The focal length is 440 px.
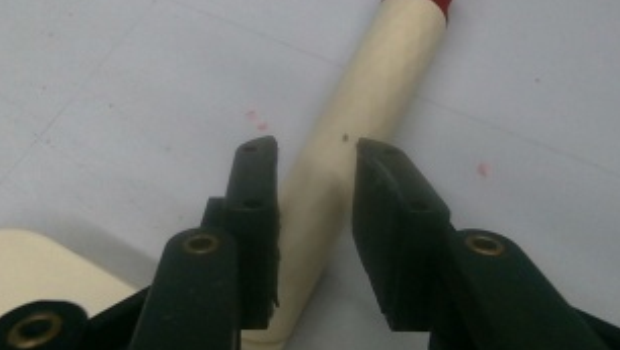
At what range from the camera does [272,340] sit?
0.382ft

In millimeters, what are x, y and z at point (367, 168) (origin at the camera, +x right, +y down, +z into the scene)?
(12, -1, 92)

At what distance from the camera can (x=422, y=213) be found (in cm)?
7.4

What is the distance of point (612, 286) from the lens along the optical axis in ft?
0.424

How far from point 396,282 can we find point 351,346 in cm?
5.2

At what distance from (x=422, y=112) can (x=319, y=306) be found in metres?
0.073

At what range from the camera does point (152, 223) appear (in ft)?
0.439

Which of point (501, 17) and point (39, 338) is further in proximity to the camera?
point (501, 17)

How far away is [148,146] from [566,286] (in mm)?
133

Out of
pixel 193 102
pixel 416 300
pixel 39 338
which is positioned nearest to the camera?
pixel 39 338

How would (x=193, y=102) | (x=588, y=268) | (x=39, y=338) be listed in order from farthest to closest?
(x=193, y=102)
(x=588, y=268)
(x=39, y=338)

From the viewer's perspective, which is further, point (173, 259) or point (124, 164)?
point (124, 164)

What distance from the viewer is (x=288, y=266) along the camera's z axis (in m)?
0.118

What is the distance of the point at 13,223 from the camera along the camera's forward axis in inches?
5.22

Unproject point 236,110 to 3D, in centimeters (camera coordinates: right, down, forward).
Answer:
(-2.6, -2.2, 15.0)

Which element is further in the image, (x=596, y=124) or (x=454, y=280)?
(x=596, y=124)

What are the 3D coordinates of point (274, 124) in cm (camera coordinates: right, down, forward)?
(-1.2, -1.7, 14.8)

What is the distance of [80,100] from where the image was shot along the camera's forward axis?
0.151 m

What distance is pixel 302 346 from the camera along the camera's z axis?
0.121 m

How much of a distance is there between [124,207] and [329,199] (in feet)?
0.229

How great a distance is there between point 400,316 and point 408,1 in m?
0.104

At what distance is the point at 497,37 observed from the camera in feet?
0.537

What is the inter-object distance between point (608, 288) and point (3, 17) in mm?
230
